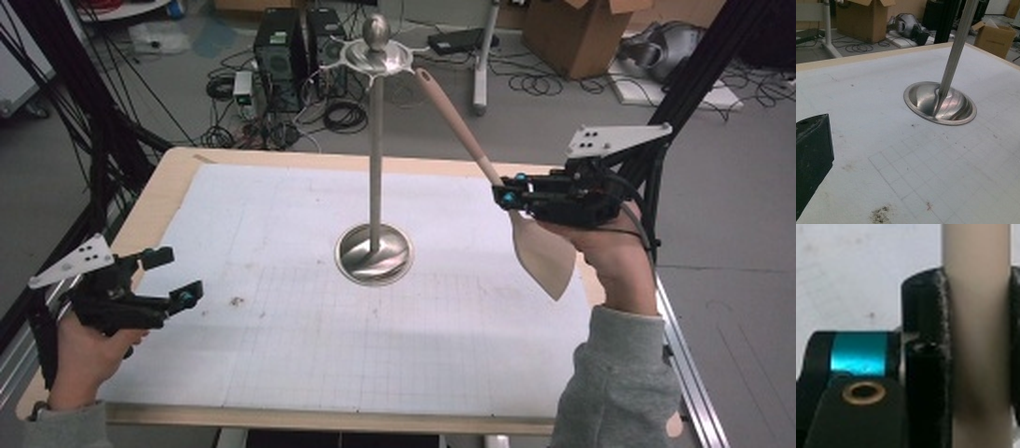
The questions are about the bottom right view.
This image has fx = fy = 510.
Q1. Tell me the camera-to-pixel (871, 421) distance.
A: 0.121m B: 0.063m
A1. B: 0.063m

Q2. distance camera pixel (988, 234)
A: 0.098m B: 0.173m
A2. A: 0.098m

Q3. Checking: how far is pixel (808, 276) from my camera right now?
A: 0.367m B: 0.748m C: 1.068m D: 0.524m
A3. D: 0.524m

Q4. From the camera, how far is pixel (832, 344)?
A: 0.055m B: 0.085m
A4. B: 0.085m

